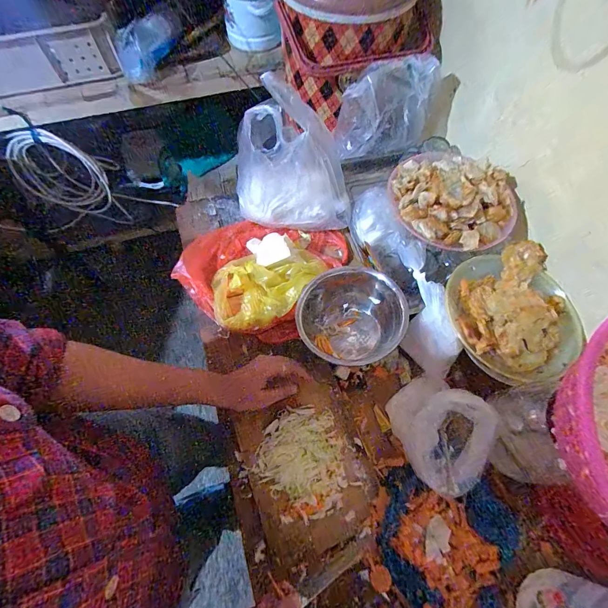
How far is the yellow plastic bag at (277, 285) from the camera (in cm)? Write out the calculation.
Edges: (212, 286), (327, 269)
Actual span ~ 21.1 cm
Apparent span = sqrt((327 - 212)**2 + (286 - 269)**2) = 116 px
Focal length ~ 330 px
Distance from the camera = focal length * actual span / apparent span = 330 * 21.1 / 116 = 60.0 cm
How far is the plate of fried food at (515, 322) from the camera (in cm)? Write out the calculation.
Edges: (482, 254), (550, 382)
Actual span ~ 22.9 cm
Apparent span = sqrt((550 - 482)**2 + (382 - 254)**2) = 145 px
Distance from the camera = focal length * actual span / apparent span = 330 * 22.9 / 145 = 52.1 cm
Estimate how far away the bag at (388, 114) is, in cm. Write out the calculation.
Edges: (343, 93), (435, 92)
Actual span ~ 19.8 cm
Apparent span = sqrt((435 - 343)**2 + (93 - 92)**2) = 92 px
Distance from the camera = focal length * actual span / apparent span = 330 * 19.8 / 92 = 71.0 cm
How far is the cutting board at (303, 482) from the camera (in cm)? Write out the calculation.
Edges: (245, 412), (314, 573)
Actual span ~ 26.0 cm
Apparent span = sqrt((314 - 245)**2 + (573 - 412)**2) = 175 px
Distance from the camera = focal length * actual span / apparent span = 330 * 26.0 / 175 = 49.0 cm
